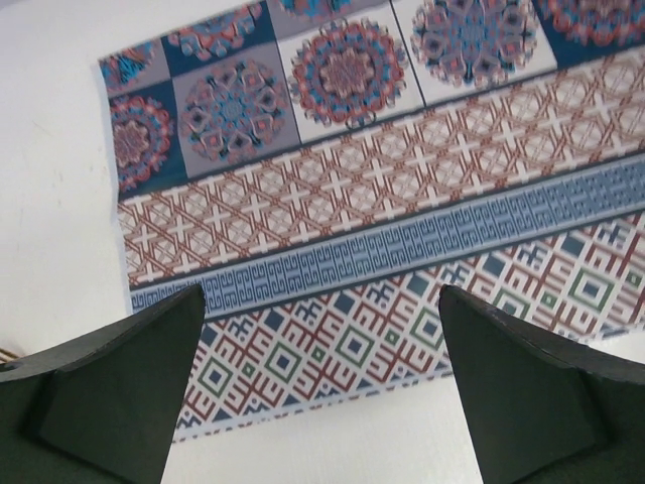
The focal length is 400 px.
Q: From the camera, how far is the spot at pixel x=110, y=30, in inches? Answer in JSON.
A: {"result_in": 17.2}
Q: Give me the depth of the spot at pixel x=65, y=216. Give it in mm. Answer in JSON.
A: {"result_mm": 400}
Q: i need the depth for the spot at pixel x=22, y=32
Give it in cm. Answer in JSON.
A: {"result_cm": 46.3}
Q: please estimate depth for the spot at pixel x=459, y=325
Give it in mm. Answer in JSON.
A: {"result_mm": 128}
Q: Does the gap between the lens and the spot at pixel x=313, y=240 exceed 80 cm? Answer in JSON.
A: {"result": false}
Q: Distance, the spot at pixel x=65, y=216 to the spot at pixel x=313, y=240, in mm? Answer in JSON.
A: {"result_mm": 263}
